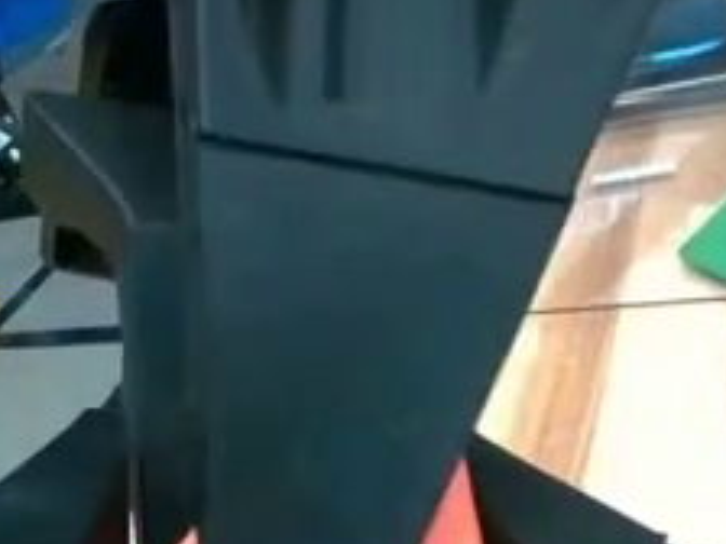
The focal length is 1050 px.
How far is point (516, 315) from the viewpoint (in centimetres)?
7.8

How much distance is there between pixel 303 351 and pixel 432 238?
12 millimetres

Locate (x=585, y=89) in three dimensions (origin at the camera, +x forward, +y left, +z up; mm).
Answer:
(82, -16, 14)

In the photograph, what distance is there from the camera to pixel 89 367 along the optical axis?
221.9cm

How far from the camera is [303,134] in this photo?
7.7 centimetres

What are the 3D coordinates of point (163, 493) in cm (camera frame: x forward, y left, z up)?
(8.2, 1.6, -1.8)

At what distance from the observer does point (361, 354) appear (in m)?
0.07

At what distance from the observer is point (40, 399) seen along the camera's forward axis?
7.104 feet

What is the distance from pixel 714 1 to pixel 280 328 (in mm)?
473

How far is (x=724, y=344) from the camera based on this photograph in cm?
35.3

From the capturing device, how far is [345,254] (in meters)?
0.08

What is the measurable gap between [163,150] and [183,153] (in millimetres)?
55

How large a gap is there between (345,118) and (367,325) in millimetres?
15

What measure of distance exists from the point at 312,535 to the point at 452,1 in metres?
0.04

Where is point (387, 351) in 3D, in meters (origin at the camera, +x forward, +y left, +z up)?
(0.075, -0.001, -0.006)

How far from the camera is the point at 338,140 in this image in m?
0.08

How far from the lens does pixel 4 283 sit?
9.073 ft
